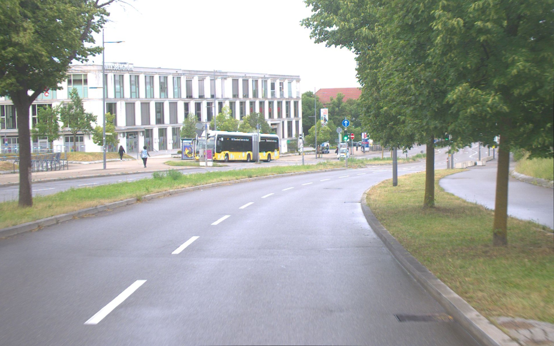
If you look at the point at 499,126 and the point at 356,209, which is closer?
the point at 499,126

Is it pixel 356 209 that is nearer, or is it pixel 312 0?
pixel 312 0

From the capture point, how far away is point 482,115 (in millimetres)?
11361

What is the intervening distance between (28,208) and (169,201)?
7.20 metres

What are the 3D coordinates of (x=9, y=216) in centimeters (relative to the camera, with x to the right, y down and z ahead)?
(-534, 94, 1983)

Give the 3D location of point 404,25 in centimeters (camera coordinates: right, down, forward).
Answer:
(170, -189, 1302)

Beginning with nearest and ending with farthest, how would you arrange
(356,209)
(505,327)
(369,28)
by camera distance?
(505,327) → (369,28) → (356,209)

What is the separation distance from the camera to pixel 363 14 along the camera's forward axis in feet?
67.1

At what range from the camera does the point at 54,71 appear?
2292 cm

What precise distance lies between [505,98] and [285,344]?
5.35 m

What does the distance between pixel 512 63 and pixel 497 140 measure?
94cm

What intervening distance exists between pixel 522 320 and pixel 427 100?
179 inches

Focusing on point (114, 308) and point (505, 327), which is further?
point (114, 308)

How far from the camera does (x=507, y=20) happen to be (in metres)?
13.4

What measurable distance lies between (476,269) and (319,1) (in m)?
11.7

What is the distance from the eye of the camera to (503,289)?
1040cm

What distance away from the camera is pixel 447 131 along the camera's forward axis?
12.4 meters

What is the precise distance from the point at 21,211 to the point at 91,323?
523 inches

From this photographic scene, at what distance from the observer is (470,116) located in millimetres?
11888

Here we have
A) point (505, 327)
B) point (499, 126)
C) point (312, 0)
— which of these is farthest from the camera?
point (312, 0)

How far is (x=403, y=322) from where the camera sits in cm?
921

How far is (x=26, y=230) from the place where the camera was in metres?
17.9

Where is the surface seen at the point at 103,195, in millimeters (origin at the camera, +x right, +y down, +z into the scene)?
(-4909, 735, 28293)
